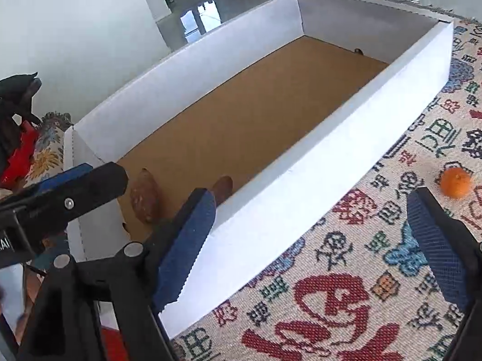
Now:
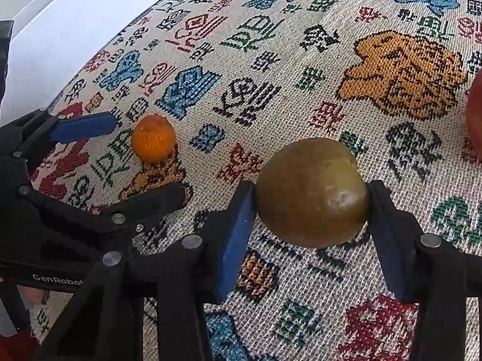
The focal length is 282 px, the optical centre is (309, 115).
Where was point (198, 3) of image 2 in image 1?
[475, 158]
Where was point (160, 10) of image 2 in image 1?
[423, 147]
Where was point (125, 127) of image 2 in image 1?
[448, 331]
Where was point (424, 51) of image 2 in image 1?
out of view
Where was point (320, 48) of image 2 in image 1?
out of view
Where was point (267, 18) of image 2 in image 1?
out of view
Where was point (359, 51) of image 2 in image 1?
out of view
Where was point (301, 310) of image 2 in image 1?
out of view
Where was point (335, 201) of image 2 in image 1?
out of view
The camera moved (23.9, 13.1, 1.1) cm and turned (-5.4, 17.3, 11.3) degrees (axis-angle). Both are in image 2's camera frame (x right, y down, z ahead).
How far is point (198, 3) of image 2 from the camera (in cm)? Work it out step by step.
In image 1: (475, 158)
Lens distortion: too large to triangulate
Depth ≈ 31.0 cm
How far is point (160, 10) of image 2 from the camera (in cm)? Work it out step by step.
In image 1: (423, 147)
Lens distortion: too large to triangulate
Depth ≈ 32.1 cm
